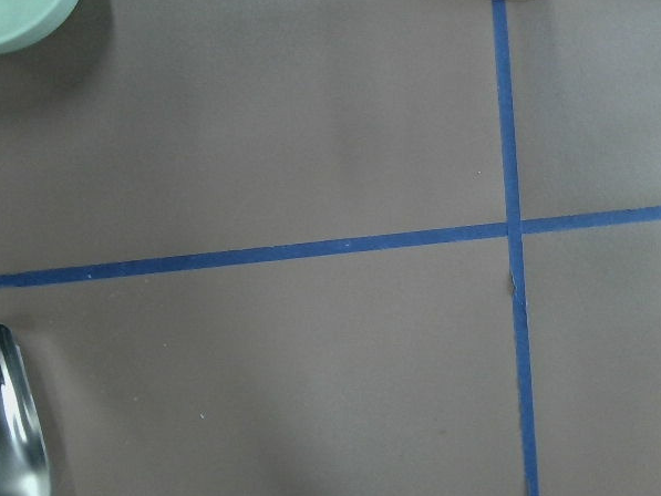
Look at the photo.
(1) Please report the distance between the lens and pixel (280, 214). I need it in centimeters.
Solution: Around 34.3 cm
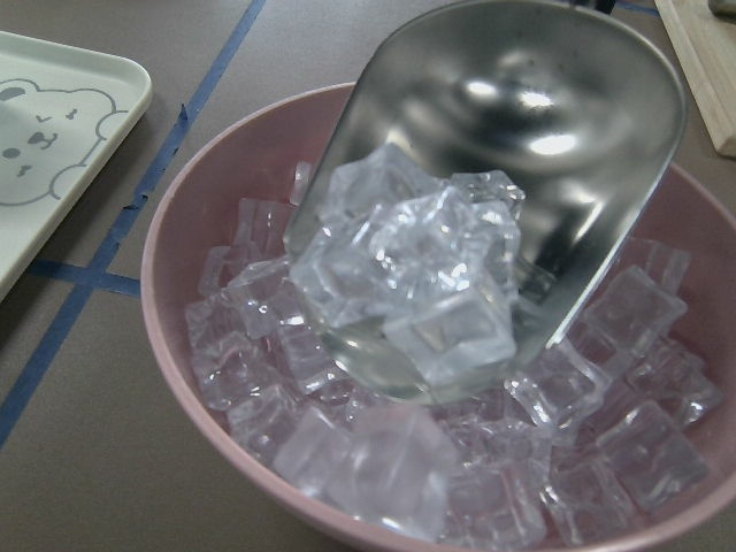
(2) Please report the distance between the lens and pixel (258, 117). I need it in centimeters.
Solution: Around 22.1 cm
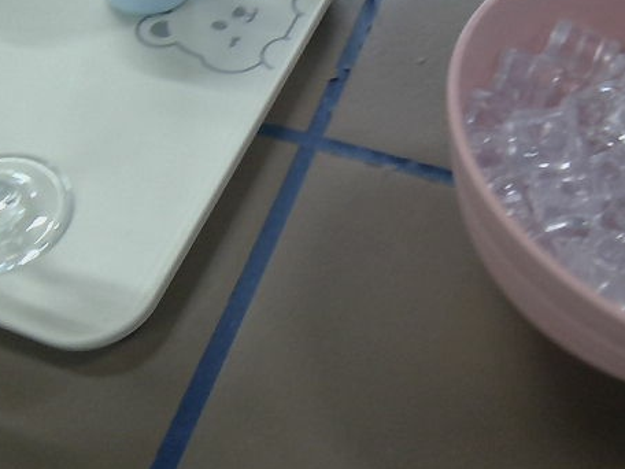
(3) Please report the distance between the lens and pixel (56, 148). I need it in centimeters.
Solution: Around 33.5 cm
